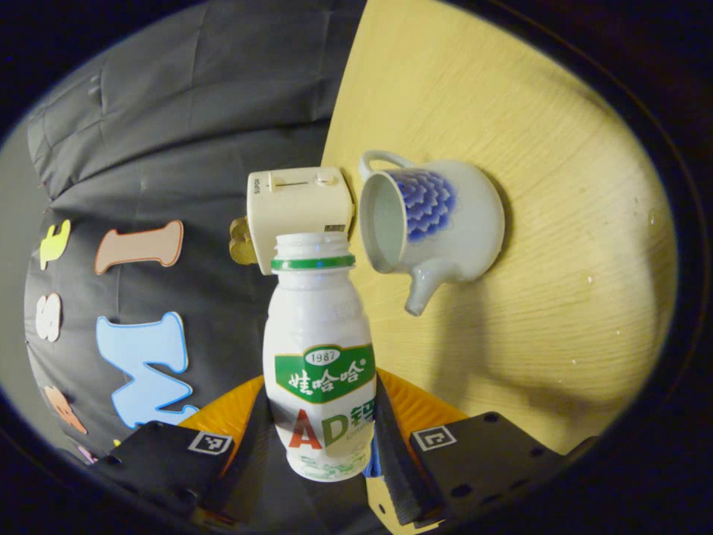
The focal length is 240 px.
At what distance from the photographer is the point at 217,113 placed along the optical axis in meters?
0.487

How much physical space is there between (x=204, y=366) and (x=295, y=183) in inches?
17.57

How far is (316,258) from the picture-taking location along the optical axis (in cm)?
9.7

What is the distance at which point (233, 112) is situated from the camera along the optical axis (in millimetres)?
507

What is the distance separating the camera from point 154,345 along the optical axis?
35.6 cm

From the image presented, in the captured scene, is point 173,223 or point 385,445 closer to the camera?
point 385,445

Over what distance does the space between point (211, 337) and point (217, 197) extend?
43.7 cm

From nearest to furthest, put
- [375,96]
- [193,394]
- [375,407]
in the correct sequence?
1. [375,407]
2. [375,96]
3. [193,394]

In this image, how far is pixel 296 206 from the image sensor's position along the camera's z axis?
31.6 centimetres

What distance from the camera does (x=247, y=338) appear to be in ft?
1.429

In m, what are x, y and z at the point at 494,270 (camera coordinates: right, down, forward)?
(0.099, 0.001, 0.149)

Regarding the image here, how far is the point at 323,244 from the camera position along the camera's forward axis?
0.330 ft

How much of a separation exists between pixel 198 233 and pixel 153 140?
0.475 m

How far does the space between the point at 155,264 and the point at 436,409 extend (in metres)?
0.644

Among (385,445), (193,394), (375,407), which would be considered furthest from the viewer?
(193,394)

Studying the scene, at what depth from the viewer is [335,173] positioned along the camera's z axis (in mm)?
346

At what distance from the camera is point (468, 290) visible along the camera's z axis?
177mm

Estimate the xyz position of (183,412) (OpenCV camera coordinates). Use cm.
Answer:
(-35.9, 36.8, 31.8)

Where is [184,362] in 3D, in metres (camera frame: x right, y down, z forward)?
(-0.355, 0.235, 0.368)

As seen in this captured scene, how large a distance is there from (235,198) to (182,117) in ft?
1.322

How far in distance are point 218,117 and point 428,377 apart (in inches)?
34.23

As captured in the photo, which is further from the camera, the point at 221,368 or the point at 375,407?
the point at 221,368

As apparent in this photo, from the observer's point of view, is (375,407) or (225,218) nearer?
(375,407)
